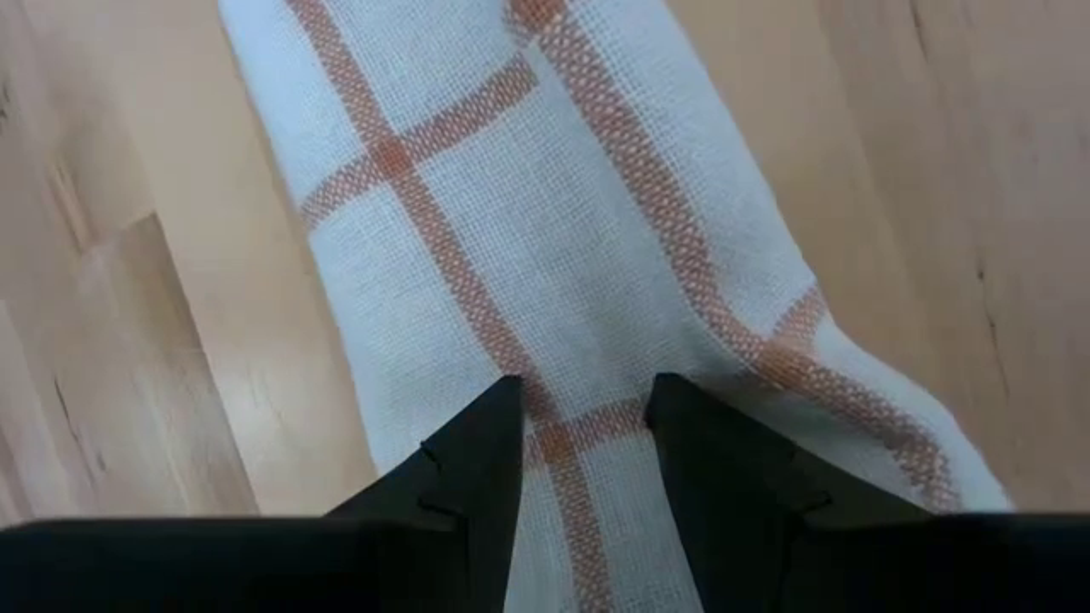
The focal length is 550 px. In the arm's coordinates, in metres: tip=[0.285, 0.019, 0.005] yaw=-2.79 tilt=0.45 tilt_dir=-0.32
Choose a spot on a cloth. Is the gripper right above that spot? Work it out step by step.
Cloth: pixel (554, 246)
Going straight down, the gripper lands at: (601, 395)
Offset right in the image ≈ -0.010 m
Offset up in the image ≈ 0.030 m
Image right, in the arm's axes = (cos(yaw), sin(yaw)) = (cos(-2.79), sin(-2.79)) = (-0.939, -0.344)
Image up, in the arm's axes = (-sin(yaw), cos(yaw)) = (0.344, -0.939)
Move = offset right · image right + offset up · image up = -0.010 · (-0.939, -0.344) + 0.030 · (0.344, -0.939) = (0.020, -0.025) m
Target = tip + move = (0.285, 0.019) + (0.020, -0.025) = (0.305, -0.006) m
Length of the move = √(0.020² + (-0.025)²) = 0.032 m
Lined up (within 0.02 m)? 0.032 ≥ 0.02, so no
